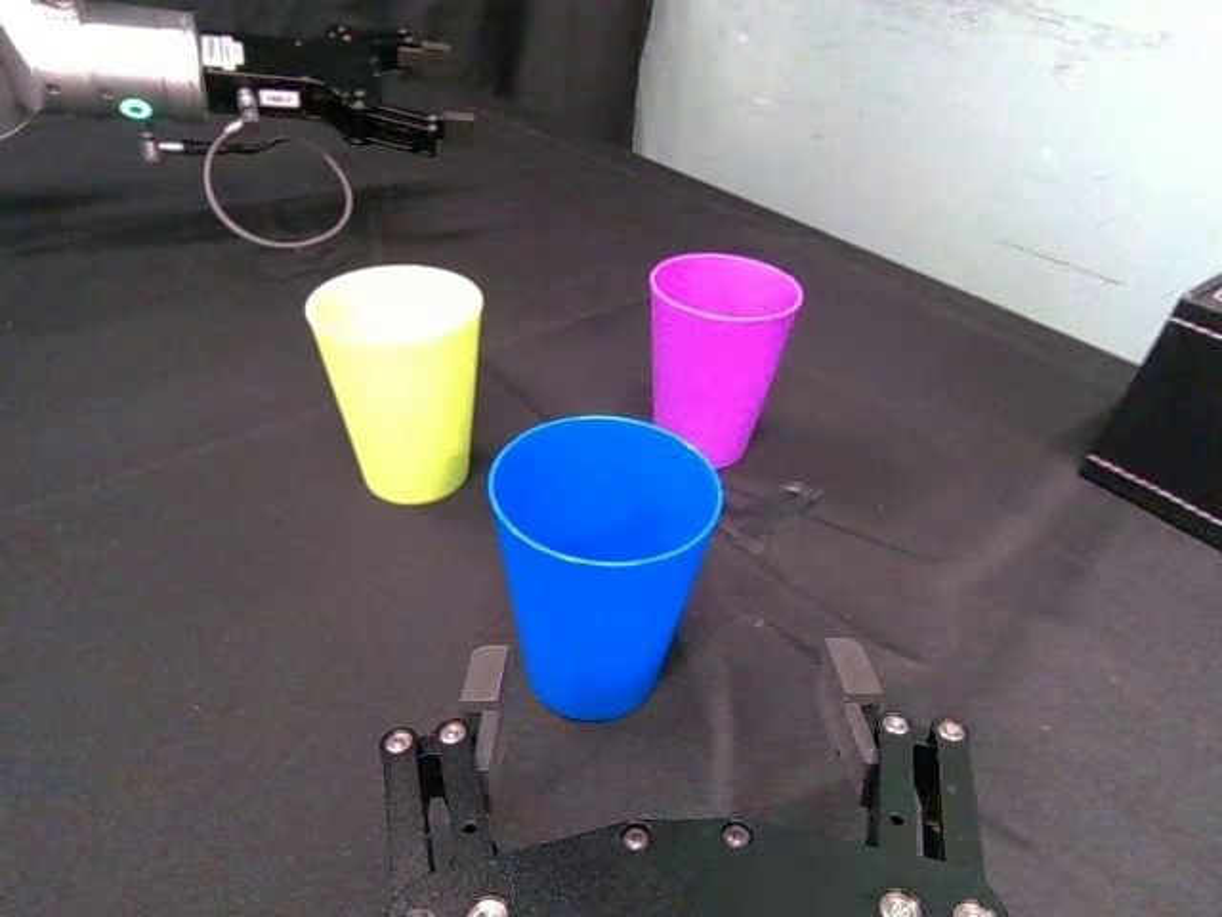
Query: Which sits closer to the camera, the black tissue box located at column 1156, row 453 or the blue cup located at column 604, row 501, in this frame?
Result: blue cup
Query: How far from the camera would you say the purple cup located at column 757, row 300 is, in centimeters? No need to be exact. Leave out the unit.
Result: 34
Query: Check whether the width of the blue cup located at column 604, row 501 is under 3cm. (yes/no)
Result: no
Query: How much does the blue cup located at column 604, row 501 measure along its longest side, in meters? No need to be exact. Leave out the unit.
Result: 0.09
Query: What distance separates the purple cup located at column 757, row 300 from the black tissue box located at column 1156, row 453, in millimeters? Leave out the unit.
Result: 191
